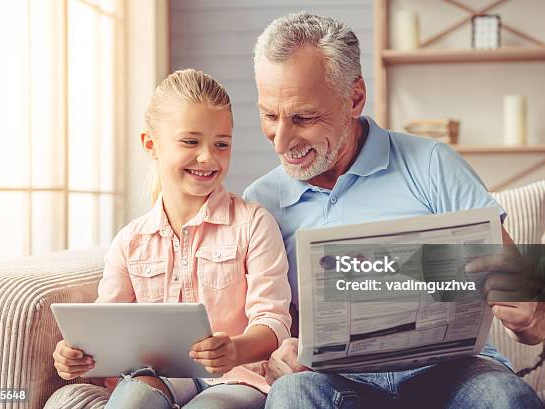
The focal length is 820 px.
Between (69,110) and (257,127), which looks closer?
(69,110)

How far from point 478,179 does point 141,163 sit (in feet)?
8.21

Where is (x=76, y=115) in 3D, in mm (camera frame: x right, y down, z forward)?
(-798, -362, 3338)

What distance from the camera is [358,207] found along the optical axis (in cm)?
170

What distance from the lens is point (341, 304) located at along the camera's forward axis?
1.24 m

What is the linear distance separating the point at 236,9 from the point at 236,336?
9.57ft

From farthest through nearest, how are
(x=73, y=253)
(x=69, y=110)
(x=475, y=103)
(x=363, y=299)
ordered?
(x=475, y=103), (x=69, y=110), (x=73, y=253), (x=363, y=299)

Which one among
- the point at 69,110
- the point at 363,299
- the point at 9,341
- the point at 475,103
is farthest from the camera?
the point at 475,103

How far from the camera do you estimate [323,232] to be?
1.22 m

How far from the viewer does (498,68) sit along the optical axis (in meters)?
3.88

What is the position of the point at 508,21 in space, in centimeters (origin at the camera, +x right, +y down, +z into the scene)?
(111, -86, 386)

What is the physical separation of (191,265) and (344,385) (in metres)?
0.42

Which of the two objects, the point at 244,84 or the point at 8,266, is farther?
the point at 244,84

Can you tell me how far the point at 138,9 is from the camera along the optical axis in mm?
3982

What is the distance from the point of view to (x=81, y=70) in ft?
11.1

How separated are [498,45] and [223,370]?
281cm

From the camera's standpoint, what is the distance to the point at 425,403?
1424 mm

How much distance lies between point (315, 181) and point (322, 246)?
1.85ft

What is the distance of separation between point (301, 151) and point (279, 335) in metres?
0.39

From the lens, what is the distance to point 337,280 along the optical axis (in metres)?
1.24

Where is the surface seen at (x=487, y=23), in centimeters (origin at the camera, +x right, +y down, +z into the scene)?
(98, -83, 375)

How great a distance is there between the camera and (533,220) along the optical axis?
2.03 m

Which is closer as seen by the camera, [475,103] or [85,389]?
[85,389]
